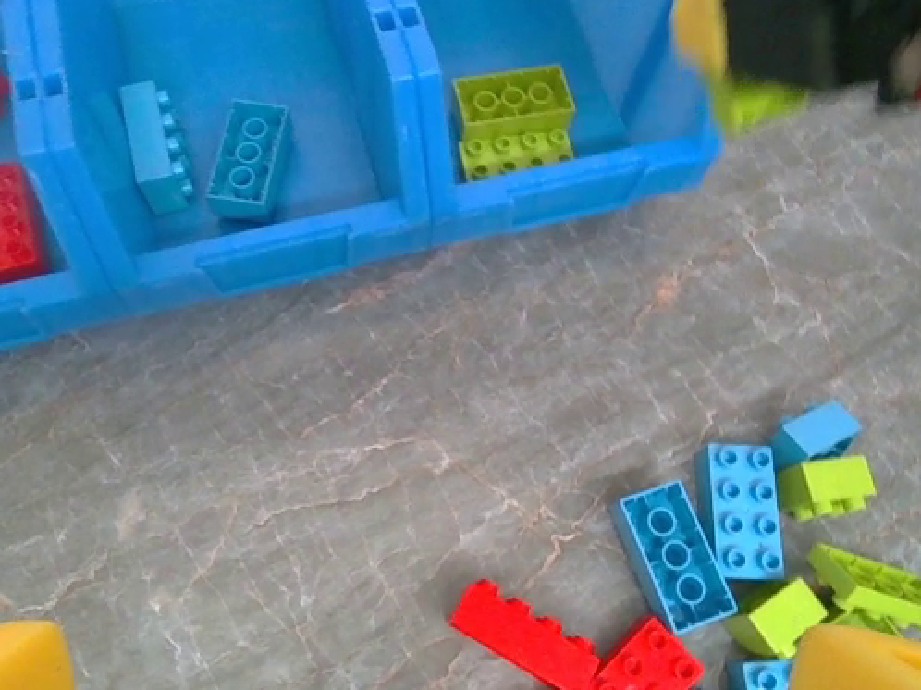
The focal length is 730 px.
If the gripper shifted slightly right, as seen from its camera, would its distance to the green brick at x=875, y=589 become smaller or larger?
[A] larger
[B] smaller
[B] smaller
Imagine looking back at the camera from the far side of the scene. Would the light blue brick at x=735, y=474 be on your left or right compared to the green brick at x=875, y=589?
[A] right
[B] left
[A] right
